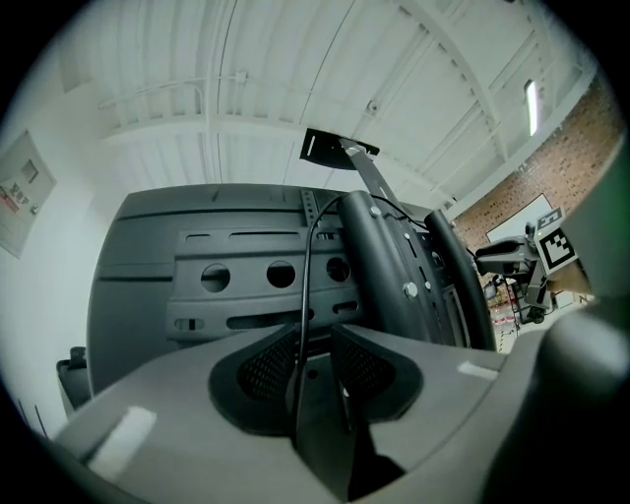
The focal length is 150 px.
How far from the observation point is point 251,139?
3.767 feet

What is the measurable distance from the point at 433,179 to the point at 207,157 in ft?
10.579

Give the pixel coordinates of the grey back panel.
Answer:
(196, 276)

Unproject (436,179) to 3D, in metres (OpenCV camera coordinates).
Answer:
(2.120, -1.278, 1.983)

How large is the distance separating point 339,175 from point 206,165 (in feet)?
5.161

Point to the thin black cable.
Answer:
[306,255]

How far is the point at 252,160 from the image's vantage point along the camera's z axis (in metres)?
1.362

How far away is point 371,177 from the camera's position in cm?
24.2

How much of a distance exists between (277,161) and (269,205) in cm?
150.5

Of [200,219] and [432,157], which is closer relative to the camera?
[200,219]

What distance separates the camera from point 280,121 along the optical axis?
103.5 centimetres

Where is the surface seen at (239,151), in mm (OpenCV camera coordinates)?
(-744, -1027, 1226)

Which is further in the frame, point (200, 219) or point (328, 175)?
point (328, 175)

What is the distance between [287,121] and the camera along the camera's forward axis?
107.2 cm

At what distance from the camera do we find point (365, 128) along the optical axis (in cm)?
122.7

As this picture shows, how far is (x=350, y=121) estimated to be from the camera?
45.18 inches

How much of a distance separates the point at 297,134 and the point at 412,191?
2085mm

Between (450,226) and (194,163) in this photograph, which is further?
(194,163)

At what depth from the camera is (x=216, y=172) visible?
4.420 ft
